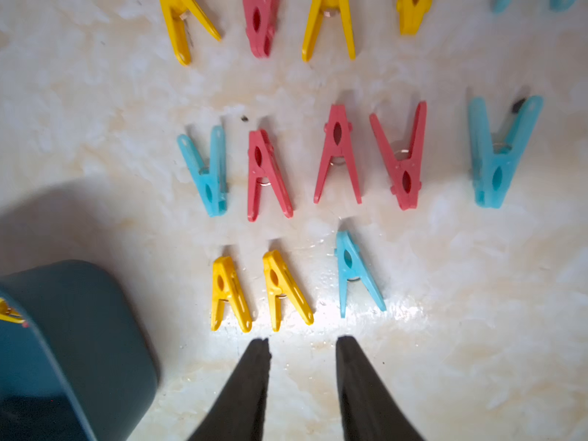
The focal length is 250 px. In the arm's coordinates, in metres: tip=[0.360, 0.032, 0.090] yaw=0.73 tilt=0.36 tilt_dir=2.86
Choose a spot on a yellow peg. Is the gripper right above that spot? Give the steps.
Yellow peg: pixel (281, 285)
Going straight down, the gripper lands at: (322, 274)
Offset right in the picture ≈ -0.028 m
Offset up in the picture ≈ -0.006 m
Picture right, in the arm's axes = (cos(yaw), sin(yaw)) = (cos(0.73), sin(0.73)) = (0.745, 0.667)
Picture up, in the arm's axes = (-sin(yaw), cos(yaw)) = (-0.667, 0.745)
Move = offset right · picture right + offset up · picture up = -0.028 · (0.745, 0.667) + (-0.006) · (-0.667, 0.745) = (-0.017, -0.023) m
New position = tip + move = (0.360, 0.032) + (-0.017, -0.023) = (0.343, 0.009) m
Distance to move = √((-0.017)² + (-0.023)²) = 0.029 m
Lined up (within 0.02 m)? 0.029 ≥ 0.02, so no
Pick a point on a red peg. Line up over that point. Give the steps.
Red peg: pixel (404, 170)
Going straight down, the gripper lands at: (322, 274)
Offset right in the picture ≈ 0.047 m
Offset up in the picture ≈ 0.067 m
Picture right, in the arm's axes = (cos(yaw), sin(yaw)) = (cos(0.73), sin(0.73)) = (0.745, 0.667)
Picture up, in the arm's axes = (-sin(yaw), cos(yaw)) = (-0.667, 0.745)
Move = offset right · picture right + offset up · picture up = 0.047 · (0.745, 0.667) + 0.067 · (-0.667, 0.745) = (-0.010, 0.081) m
New position = tip + move = (0.360, 0.032) + (-0.010, 0.081) = (0.350, 0.113) m
Distance to move = √((-0.010)² + 0.081²) = 0.082 m
Lined up already (within 0.02 m)? 0.082 ≥ 0.02, so no
